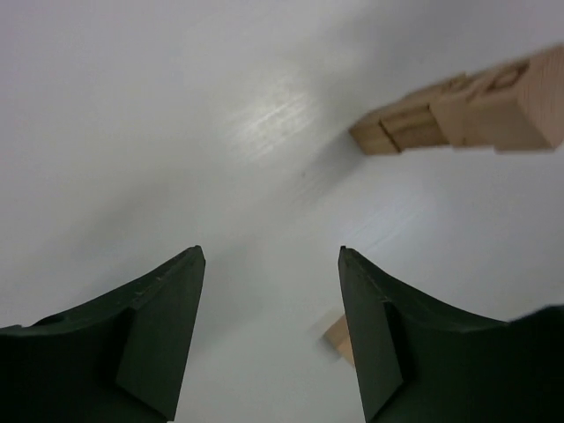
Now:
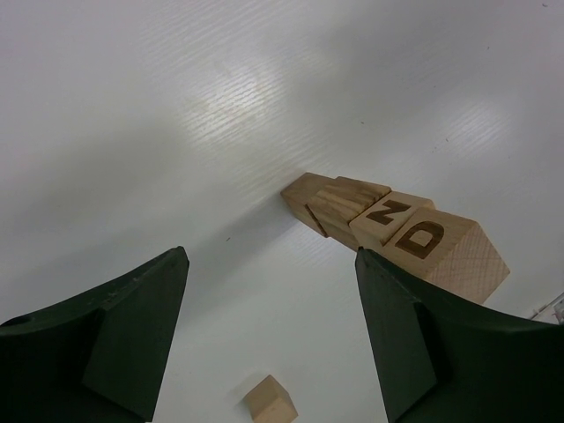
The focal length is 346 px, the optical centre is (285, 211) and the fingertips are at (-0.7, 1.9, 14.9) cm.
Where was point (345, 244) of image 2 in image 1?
[422, 144]
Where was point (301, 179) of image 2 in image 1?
[366, 116]
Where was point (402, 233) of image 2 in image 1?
[485, 85]
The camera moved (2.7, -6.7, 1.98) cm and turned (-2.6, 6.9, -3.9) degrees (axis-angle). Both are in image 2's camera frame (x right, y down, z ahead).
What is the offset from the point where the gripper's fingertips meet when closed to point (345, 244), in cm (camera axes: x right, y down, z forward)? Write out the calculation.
Match in image 1: (422, 144)
Lens distortion: small
Without the rotation = (422, 144) rotated by (2.6, -6.9, 3.9) degrees = (381, 138)
Shift in y = 138 − 244 = -106 px
Pixels from centre = 138 − 211 = -73 px
Depth = (focal length × move down − pixels from centre × move ahead) / shift = (346 × (-6.7) − (-73) × 1.98) / (-106) = (-2318.2 − (-144.54)) / (-106) = -2173.66 / (-106) = 20.5 cm
Right of the camera = (x − centre x) × depth / focal length = (345 − 285) × 20.5 / 346 = 3.6 cm
Down from the camera = (y − centre y) × depth / focal length = (244 − 211) × 20.5 / 346 = 2.0 cm
From the fingertips = (right, down, depth) − fingertips = (3.6, 2.0, 20.5) − (-0.7, 1.9, 14.9) = (4.3, 0.1, 5.6) cm
Between the fingers? no
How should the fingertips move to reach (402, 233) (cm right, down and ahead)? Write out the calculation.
Match in image 1: (485, 85)
Lens distortion: small
Without the rotation = (485, 85) rotated by (2.6, -6.9, 3.9) degrees = (444, 87)
Shift in y = 87 − 233 = -146 px
Pixels from centre = 87 − 211 = -124 px
Depth = (focal length × move down − pixels from centre × move ahead) / shift = (346 × (-6.7) − (-124) × 1.98) / (-146) = (-2318.2 − (-245.52)) / (-146) = -2072.68 / (-146) = 14.2 cm
Right of the camera = (x − centre x) × depth / focal length = (402 − 285) × 14.2 / 346 = 4.8 cm
Down from the camera = (y − centre y) × depth / focal length = (233 − 211) × 14.2 / 346 = 0.9 cm
From the fingertips = (right, down, depth) − fingertips = (4.8, 0.9, 14.2) − (-0.7, 1.9, 14.9) = (5.5, -1.0, -0.7) cm
Between the fingers? no
